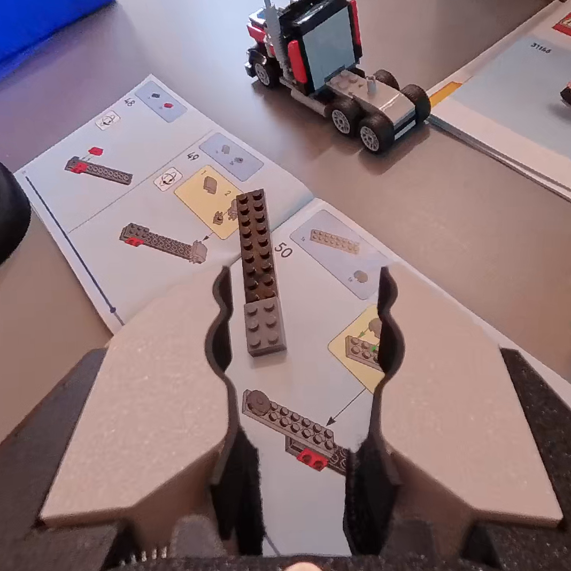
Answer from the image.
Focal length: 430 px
the grey table at (437, 203) depth (from camera): 213 mm.
sensor-to-open instruction booklet at (154, 180) distance: 281 mm.
distance from camera to the built black-and-red truck cab at (326, 59): 247 mm.
which farther the spot at (475, 434) or the spot at (29, 240): The spot at (29, 240).
depth to the spot at (14, 66): 420 mm.
the spot at (148, 325) or the spot at (354, 91) in front: The spot at (148, 325).
